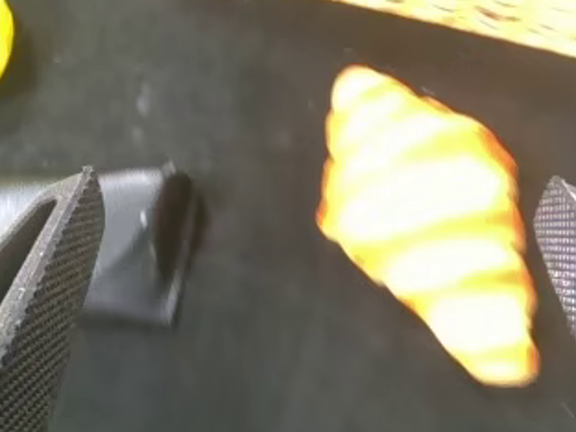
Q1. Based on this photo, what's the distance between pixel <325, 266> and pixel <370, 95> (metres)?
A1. 0.082m

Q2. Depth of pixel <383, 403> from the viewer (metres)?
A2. 0.263m

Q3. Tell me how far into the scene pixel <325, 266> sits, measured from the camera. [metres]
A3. 0.286m

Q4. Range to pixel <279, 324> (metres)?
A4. 0.280m

